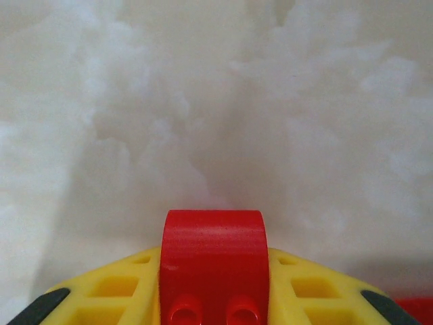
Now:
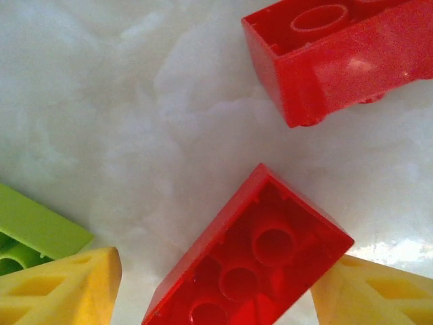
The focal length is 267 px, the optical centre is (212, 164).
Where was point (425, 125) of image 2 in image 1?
out of view
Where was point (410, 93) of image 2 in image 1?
out of view
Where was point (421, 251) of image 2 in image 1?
out of view
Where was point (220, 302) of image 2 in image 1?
out of view
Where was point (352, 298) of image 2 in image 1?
on the gripper
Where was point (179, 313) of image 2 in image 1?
out of view
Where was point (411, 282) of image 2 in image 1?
on the gripper
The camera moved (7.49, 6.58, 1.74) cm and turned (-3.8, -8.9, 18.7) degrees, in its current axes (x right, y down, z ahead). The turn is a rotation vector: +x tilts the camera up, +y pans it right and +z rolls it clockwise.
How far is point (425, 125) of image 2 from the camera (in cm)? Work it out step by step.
In image 1: out of view, so can't triangulate
Depth by eye ≈ 8.8 cm
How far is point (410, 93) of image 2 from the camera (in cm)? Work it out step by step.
In image 1: out of view, so can't triangulate
Depth by eye ≈ 8.6 cm
